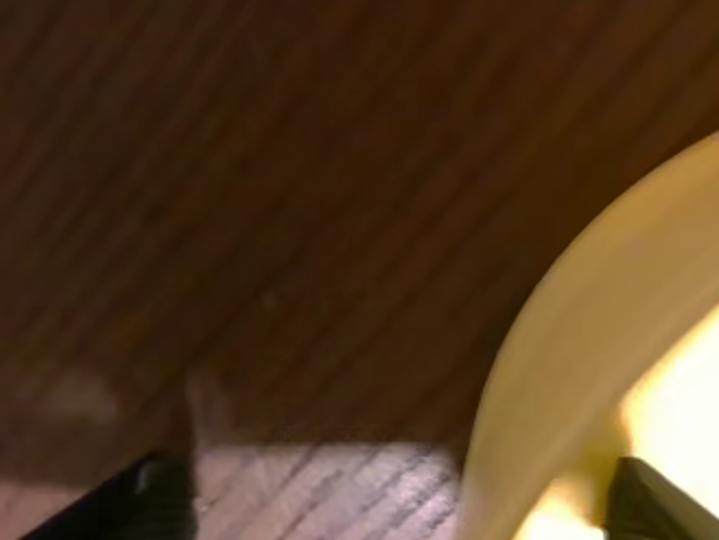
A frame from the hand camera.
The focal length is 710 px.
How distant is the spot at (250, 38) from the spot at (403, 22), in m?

~0.017m

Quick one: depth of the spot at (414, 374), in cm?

~9.4cm

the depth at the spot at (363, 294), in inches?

~3.5in

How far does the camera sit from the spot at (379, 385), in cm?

~9.5cm

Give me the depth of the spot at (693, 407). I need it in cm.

~9.0cm

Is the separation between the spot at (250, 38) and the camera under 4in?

Yes

